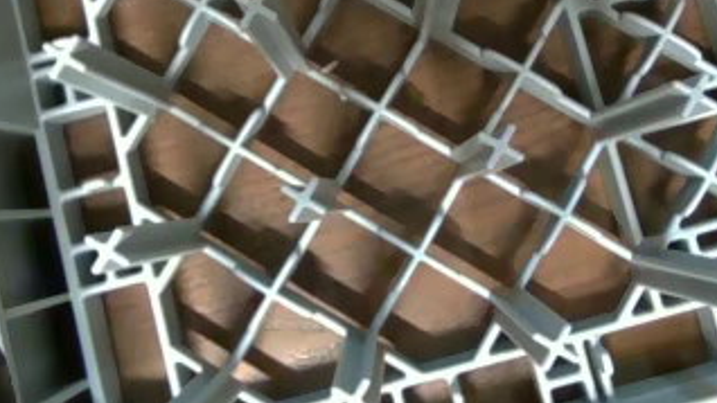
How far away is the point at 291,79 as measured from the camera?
0.926 feet

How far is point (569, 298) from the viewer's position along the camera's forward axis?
0.913 feet

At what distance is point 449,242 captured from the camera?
280 millimetres

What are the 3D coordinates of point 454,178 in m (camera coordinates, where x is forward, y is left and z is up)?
(0.280, -0.037, 0.009)

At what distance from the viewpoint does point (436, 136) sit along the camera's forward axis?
0.879 ft

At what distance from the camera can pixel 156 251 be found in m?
0.220

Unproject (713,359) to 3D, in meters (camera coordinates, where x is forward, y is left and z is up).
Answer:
(0.274, -0.133, -0.059)

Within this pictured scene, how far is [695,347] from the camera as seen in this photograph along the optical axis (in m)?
0.276

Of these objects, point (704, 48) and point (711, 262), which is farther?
point (704, 48)

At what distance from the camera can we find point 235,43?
283mm

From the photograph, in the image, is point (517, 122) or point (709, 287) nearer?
point (709, 287)

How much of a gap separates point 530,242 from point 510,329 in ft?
0.168

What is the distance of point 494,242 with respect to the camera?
11.01 inches

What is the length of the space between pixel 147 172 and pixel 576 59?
169 mm

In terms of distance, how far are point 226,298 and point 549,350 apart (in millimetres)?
137

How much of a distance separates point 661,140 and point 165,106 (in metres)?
0.183

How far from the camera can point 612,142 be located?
26.3 centimetres

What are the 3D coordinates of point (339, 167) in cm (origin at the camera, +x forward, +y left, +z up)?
(28.3, 0.7, 1.4)

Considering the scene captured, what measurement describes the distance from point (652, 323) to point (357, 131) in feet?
0.436

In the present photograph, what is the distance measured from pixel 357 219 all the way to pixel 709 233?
0.422 feet
